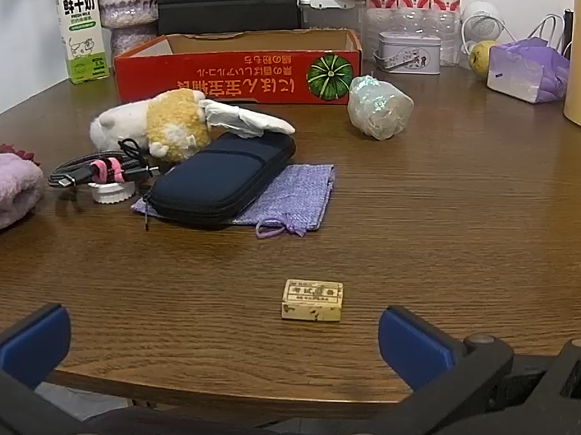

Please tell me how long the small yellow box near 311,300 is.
It measures roughly 3.1 cm.
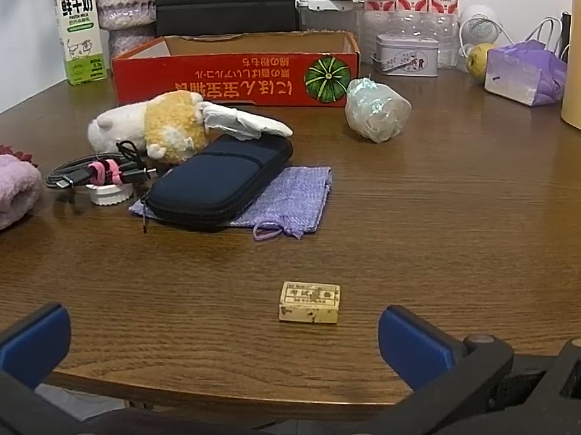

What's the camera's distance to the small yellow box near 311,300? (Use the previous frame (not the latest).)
Roughly 23.4 cm from the viewpoint.
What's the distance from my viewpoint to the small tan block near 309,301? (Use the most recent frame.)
23.5 cm from the camera.
